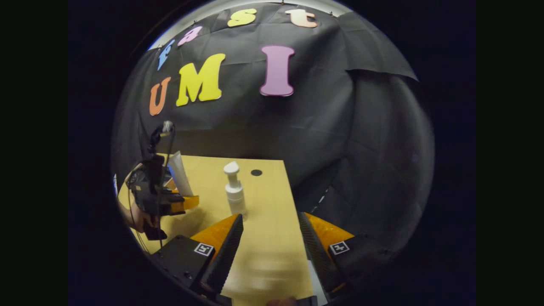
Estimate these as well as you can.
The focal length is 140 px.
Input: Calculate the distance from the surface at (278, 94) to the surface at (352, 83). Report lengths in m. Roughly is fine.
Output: 0.46m
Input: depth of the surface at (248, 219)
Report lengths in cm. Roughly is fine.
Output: 40cm
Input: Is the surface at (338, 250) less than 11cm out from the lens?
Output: Yep
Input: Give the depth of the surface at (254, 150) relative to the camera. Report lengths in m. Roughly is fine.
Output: 0.79m
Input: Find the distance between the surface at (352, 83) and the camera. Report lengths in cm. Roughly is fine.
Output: 57cm
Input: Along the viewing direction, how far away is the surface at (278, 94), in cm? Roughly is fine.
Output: 62cm
